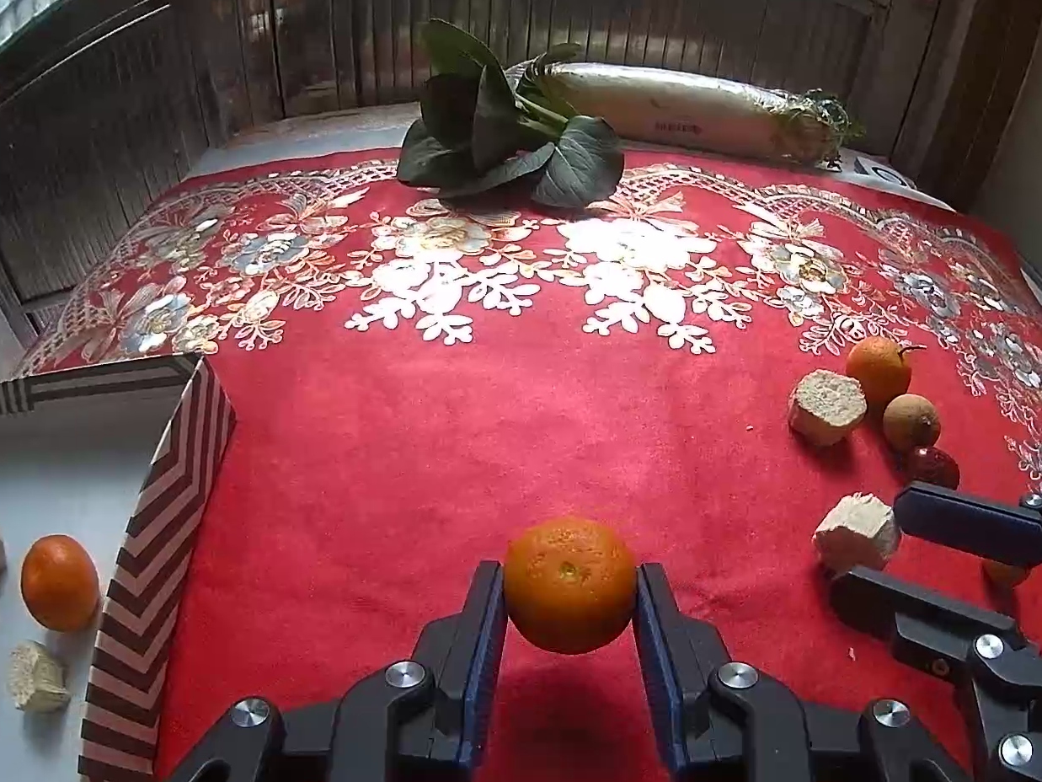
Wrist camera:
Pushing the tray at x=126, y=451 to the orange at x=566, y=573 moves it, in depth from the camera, closer
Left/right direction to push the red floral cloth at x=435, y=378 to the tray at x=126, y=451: left.
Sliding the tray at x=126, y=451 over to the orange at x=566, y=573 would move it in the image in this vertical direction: down.
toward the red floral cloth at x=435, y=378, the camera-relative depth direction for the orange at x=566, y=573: farther
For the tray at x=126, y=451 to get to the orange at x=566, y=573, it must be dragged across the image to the right.
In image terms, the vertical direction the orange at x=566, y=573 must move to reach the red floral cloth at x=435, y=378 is up.
